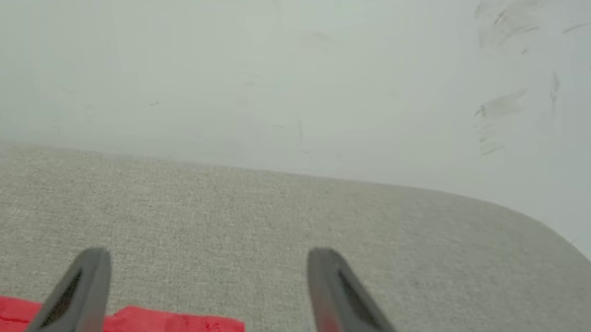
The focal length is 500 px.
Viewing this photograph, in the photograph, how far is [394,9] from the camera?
52.6 cm

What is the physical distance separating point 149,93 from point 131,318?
363 millimetres

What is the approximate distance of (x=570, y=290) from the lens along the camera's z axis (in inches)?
13.22

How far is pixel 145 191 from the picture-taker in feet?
1.066

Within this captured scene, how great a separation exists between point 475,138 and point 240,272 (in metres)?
0.413

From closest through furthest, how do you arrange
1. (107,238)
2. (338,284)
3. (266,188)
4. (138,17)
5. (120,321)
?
(338,284), (120,321), (107,238), (266,188), (138,17)

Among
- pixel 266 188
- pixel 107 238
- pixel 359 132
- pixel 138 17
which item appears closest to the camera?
pixel 107 238

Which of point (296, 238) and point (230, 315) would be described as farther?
point (296, 238)

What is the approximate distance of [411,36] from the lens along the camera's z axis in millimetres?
540

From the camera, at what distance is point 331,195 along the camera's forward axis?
1.248 ft

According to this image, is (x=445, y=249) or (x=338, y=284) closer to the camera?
(x=338, y=284)

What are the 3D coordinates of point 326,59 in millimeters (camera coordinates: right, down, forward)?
(28, -107, 538)

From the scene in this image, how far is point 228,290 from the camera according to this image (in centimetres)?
24.9

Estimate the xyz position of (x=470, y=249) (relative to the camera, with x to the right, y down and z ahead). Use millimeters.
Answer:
(114, 56, 350)

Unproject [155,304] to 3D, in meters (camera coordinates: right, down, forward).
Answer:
(-0.067, 0.066, 0.227)

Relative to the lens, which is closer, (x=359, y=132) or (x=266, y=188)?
(x=266, y=188)

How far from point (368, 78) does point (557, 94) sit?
202 millimetres

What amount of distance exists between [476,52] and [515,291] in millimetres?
309

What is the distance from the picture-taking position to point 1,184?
0.294 meters

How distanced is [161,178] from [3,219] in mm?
115

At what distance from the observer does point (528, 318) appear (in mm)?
295

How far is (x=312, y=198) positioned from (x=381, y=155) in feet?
0.796

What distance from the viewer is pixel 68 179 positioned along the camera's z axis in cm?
32.2
